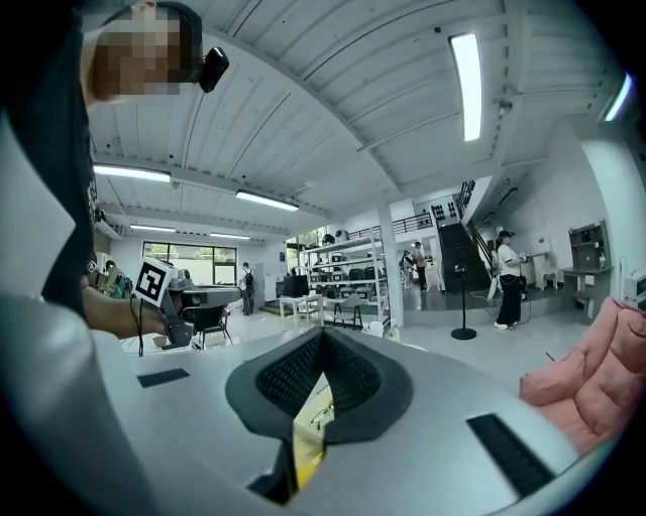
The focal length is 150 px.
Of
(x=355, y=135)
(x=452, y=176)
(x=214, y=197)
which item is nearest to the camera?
(x=355, y=135)

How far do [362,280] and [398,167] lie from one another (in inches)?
88.62

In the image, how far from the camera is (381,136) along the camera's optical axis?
1732mm

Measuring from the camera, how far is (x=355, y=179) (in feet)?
9.185

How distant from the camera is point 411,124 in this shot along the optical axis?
4.797 ft

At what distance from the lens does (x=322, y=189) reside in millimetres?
3113

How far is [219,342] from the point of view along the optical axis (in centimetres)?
269.7

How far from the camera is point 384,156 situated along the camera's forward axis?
213.5 cm

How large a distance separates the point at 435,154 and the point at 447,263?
3.353 m

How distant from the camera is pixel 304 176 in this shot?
261.9 cm

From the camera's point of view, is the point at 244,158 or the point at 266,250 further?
the point at 266,250

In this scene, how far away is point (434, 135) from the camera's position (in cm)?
157.0

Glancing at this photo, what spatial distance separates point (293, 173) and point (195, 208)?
9.106 feet

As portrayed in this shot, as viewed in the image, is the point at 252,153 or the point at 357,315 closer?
the point at 252,153

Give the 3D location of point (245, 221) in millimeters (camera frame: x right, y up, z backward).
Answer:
(-2449, 1064, -4482)

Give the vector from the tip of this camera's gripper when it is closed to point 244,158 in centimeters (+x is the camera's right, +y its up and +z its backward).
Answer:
(-118.0, 150.5, -184.0)

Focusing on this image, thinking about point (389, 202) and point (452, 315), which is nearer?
point (452, 315)

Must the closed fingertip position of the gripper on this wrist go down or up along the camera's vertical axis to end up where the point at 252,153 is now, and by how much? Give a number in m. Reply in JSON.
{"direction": "up", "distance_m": 1.529}

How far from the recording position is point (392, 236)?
3.115 meters

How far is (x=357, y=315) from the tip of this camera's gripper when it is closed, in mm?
3291

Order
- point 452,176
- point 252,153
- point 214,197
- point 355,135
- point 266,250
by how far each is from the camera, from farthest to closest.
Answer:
point 266,250 → point 214,197 → point 452,176 → point 252,153 → point 355,135

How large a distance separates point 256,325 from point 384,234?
4.083 meters

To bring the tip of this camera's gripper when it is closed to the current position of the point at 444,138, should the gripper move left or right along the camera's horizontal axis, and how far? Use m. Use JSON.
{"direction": "right", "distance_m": 1.782}

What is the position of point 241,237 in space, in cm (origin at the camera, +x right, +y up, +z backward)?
(-284.7, 61.5, -496.2)

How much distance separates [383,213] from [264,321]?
4353 millimetres

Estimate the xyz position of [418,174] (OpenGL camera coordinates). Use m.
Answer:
(1.881, 1.597, -2.577)

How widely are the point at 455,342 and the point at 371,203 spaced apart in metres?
3.236
